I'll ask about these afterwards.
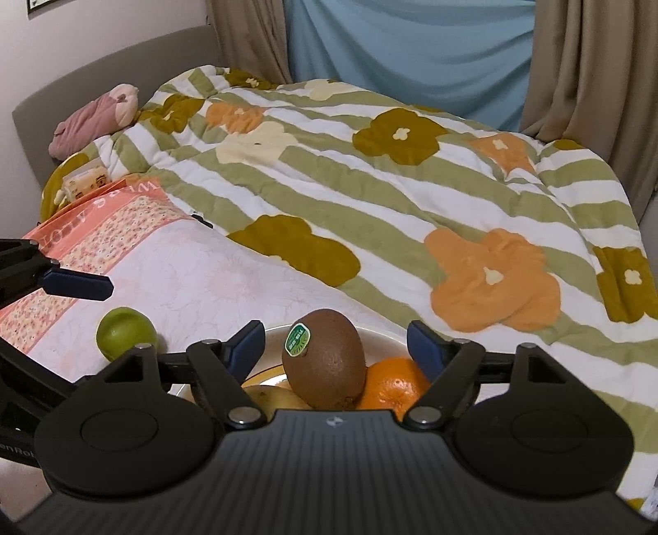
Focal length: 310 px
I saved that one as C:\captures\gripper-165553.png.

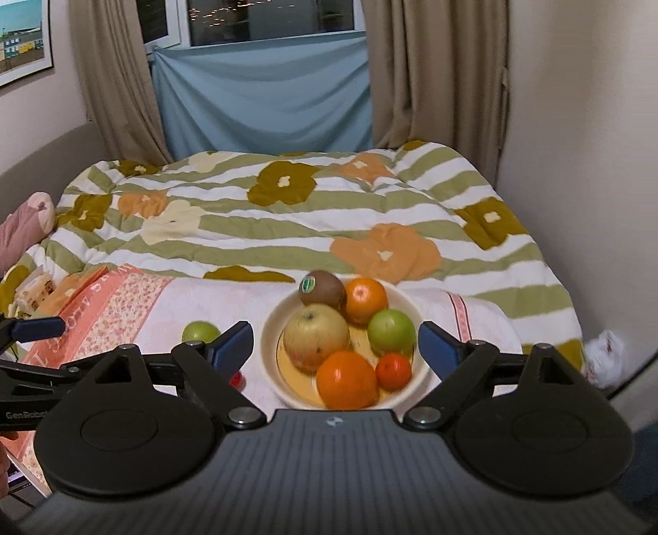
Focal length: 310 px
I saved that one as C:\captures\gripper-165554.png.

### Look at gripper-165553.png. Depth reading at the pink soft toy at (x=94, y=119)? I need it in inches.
30.3 inches, roughly.

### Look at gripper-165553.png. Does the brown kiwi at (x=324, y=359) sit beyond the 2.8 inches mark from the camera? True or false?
true

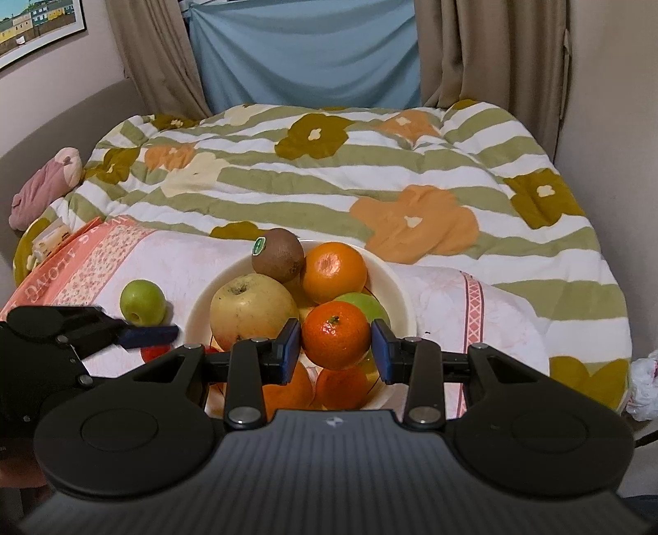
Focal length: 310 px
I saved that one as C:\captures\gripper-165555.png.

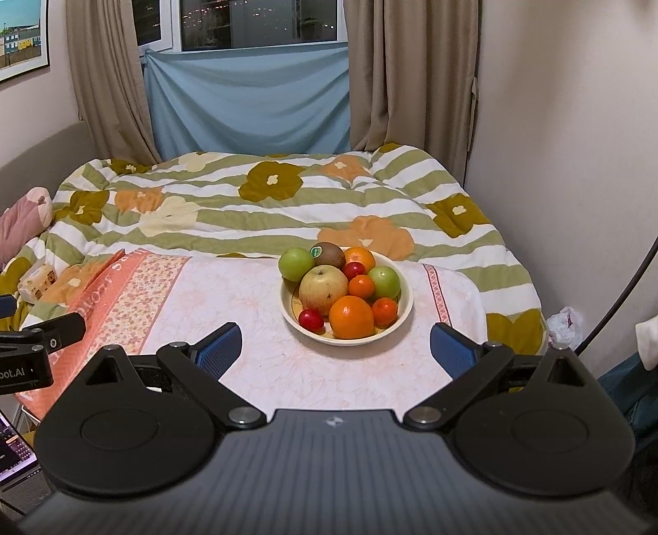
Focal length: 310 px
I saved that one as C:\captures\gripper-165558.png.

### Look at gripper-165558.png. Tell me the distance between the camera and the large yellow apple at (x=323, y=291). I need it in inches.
The depth is 16.3 inches.

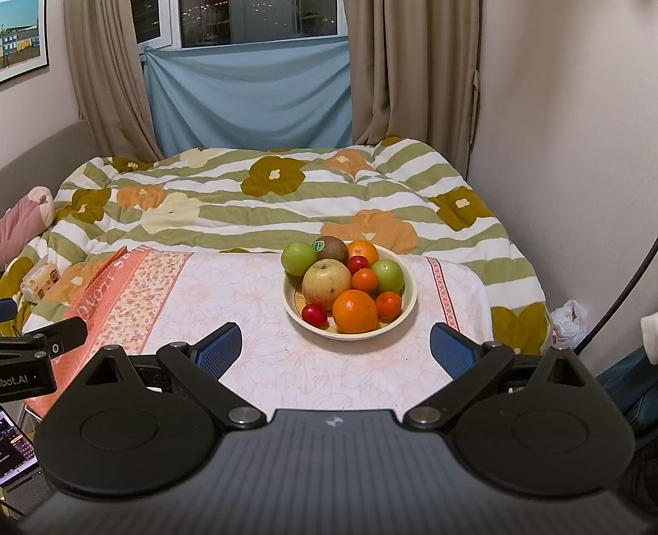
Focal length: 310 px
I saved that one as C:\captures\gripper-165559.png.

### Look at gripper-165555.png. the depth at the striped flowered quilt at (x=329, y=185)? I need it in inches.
The striped flowered quilt at (x=329, y=185) sits about 30.0 inches away.

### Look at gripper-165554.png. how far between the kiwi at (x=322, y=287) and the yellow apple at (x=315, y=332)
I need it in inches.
2.6 inches

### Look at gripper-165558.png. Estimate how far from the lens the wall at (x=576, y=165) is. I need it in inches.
Around 27.5 inches.

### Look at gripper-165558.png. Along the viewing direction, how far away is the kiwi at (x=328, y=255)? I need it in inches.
Estimated at 18.3 inches.

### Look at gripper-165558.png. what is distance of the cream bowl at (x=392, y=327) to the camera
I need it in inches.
Depth: 15.4 inches.

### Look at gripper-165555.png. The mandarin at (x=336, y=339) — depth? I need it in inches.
It's about 5.0 inches away.

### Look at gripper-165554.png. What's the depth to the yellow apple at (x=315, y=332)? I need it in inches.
I'd say 12.0 inches.

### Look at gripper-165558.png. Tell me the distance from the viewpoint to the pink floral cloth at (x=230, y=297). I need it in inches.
Roughly 18.9 inches.

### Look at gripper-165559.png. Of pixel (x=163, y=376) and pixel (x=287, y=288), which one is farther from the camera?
It would be pixel (x=287, y=288).

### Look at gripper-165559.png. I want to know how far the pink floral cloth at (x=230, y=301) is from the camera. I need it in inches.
Estimated at 18.3 inches.

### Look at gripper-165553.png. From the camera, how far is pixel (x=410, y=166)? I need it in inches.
Its depth is about 26.9 inches.

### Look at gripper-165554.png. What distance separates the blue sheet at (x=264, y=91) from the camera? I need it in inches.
Around 53.6 inches.

